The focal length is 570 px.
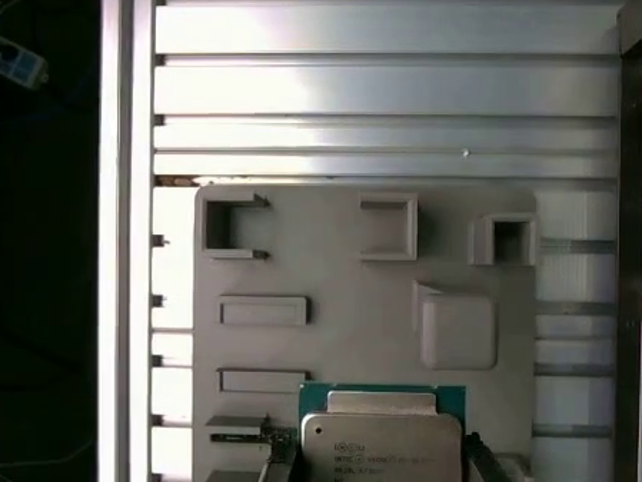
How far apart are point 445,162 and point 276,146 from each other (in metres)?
0.110

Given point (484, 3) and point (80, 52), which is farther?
point (80, 52)

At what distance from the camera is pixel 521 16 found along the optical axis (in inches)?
14.23

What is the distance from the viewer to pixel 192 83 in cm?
38.1

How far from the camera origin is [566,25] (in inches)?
14.11

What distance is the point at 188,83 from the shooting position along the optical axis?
1.250ft

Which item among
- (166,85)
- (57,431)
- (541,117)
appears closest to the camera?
(541,117)

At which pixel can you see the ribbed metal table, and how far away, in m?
(388,57), 0.369 m

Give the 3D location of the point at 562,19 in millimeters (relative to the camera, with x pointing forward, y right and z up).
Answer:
(359, 154, 141)

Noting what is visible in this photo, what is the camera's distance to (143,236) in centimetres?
38.0

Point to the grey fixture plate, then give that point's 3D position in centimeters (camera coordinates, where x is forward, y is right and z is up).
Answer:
(332, 273), at (36.1, 0.8, -2.1)

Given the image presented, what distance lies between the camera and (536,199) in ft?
1.165

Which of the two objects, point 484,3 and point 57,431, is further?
point 57,431

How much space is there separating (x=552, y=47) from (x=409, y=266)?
166mm

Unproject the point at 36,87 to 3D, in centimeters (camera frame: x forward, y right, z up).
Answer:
(124.5, -60.8, 32.6)

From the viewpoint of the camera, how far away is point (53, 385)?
4.037 ft

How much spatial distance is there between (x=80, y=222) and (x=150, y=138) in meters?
0.940

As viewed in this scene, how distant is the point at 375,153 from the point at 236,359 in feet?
0.524

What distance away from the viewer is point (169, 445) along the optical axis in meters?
0.374
